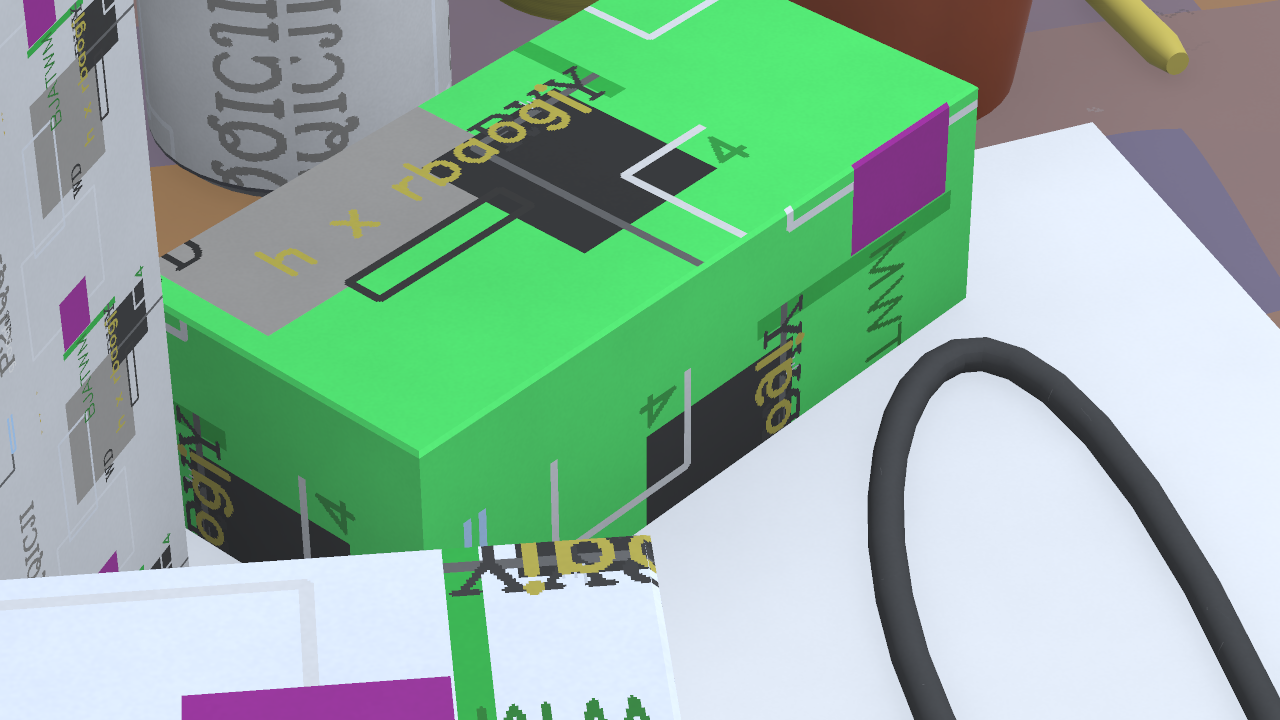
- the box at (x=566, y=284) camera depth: 0.69 meters
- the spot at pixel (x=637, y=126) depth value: 0.73 meters
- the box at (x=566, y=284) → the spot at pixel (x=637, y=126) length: 0.05 meters
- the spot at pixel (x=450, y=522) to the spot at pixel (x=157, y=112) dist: 0.18 meters
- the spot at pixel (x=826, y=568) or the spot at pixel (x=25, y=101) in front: The spot at pixel (x=25, y=101)
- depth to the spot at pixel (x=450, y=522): 0.66 meters
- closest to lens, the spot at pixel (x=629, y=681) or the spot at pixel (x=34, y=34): The spot at pixel (x=629, y=681)
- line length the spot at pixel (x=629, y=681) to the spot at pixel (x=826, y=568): 0.33 meters
